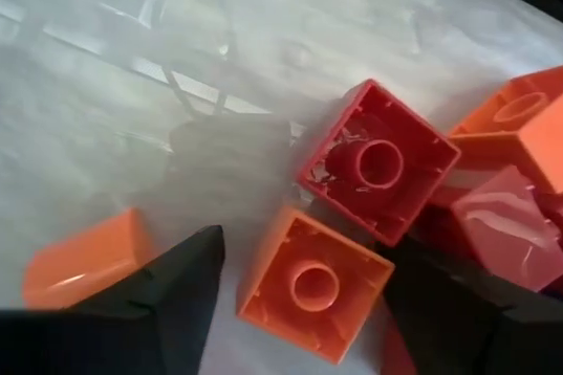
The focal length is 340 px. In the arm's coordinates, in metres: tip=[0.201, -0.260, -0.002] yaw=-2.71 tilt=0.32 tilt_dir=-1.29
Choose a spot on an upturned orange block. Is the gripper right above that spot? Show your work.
Upturned orange block: pixel (315, 283)
Going straight down, the gripper lands at: (298, 244)
Offset right in the image ≈ 0.001 m
Offset up in the image ≈ -0.006 m
Image right, in the arm's axes = (cos(yaw), sin(yaw)) = (cos(-2.71), sin(-2.71)) = (-0.908, -0.418)
Image up, in the arm's axes = (-sin(yaw), cos(yaw)) = (0.418, -0.908)
Move = offset right · image right + offset up · image up = 0.001 · (-0.908, -0.418) + (-0.006) · (0.418, -0.908) = (-0.003, 0.005) m
Target = tip + move = (0.201, -0.260) + (-0.003, 0.005) = (0.198, -0.255) m
Distance to move = √((-0.003)² + 0.005²) = 0.006 m
Lined up (within 0.02 m)? 0.006 < 0.02, so yes
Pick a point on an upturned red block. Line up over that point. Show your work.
Upturned red block: pixel (380, 159)
Going straight down, the gripper lands at: (298, 244)
Offset right in the image ≈ 0.018 m
Offset up in the image ≈ 0.026 m
Image right, in the arm's axes = (cos(yaw), sin(yaw)) = (cos(-2.71), sin(-2.71)) = (-0.908, -0.418)
Image up, in the arm's axes = (-sin(yaw), cos(yaw)) = (0.418, -0.908)
Move = offset right · image right + offset up · image up = 0.018 · (-0.908, -0.418) + 0.026 · (0.418, -0.908) = (-0.005, -0.031) m
Target = tip + move = (0.201, -0.260) + (-0.005, -0.031) = (0.196, -0.291) m
Distance to move = √((-0.005)² + (-0.031)²) = 0.031 m
Lined up before moving (within 0.02 m)? 0.031 ≥ 0.02, so no
